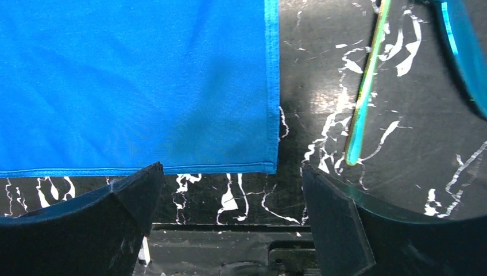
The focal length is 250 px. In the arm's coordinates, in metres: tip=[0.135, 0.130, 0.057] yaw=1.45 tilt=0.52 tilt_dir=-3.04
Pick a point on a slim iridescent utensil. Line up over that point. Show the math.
Slim iridescent utensil: pixel (357, 126)
Going straight down, the gripper lands at: (240, 141)
Offset right in the picture ~ 0.086 m
Offset up in the picture ~ 0.015 m
Picture right, in the arm's axes = (cos(yaw), sin(yaw)) = (cos(1.45), sin(1.45)) = (0.121, 0.993)
Picture up, in the arm's axes = (-sin(yaw), cos(yaw)) = (-0.993, 0.121)
Move = offset right * picture right + offset up * picture up = 0.086 * (0.121, 0.993) + 0.015 * (-0.993, 0.121) = (-0.004, 0.087) m
New position = tip + move = (0.135, 0.130) + (-0.004, 0.087) = (0.131, 0.217) m
Length of the move = sqrt((-0.004)**2 + 0.087**2) = 0.087 m
Already lined up (within 0.02 m)? 0.087 >= 0.02, so no
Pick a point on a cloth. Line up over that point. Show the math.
Cloth: pixel (139, 80)
Going straight down, the gripper lands at: (240, 141)
Offset right in the picture ~ -0.075 m
Offset up in the picture ~ 0.046 m
Picture right, in the arm's axes = (cos(yaw), sin(yaw)) = (cos(1.45), sin(1.45)) = (0.121, 0.993)
Picture up, in the arm's axes = (-sin(yaw), cos(yaw)) = (-0.993, 0.121)
Move = offset right * picture right + offset up * picture up = -0.075 * (0.121, 0.993) + 0.046 * (-0.993, 0.121) = (-0.055, -0.069) m
New position = tip + move = (0.135, 0.130) + (-0.055, -0.069) = (0.080, 0.061) m
Length of the move = sqrt((-0.055)**2 + (-0.069)**2) = 0.088 m
Already lined up (within 0.02 m)? 0.088 >= 0.02, so no
